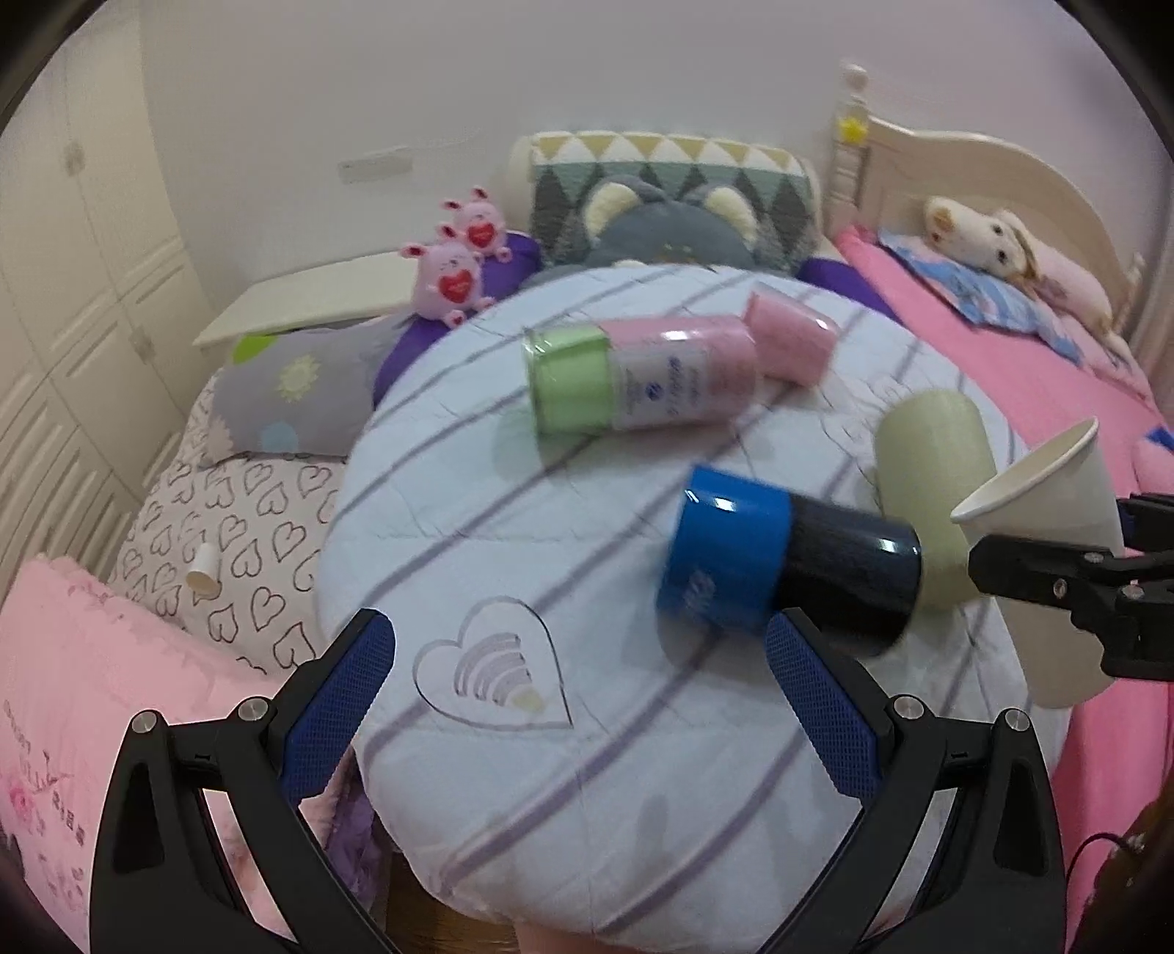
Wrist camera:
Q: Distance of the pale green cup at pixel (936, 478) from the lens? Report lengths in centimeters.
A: 17.0
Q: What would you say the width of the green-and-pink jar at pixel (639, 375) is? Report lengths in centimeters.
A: 6.1
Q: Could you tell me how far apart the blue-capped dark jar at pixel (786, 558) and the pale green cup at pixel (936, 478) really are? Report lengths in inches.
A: 4.2
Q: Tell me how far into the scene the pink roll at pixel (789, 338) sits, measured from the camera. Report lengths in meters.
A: 0.269
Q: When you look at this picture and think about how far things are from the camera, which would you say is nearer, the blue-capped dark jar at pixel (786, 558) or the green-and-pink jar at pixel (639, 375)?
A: blue-capped dark jar
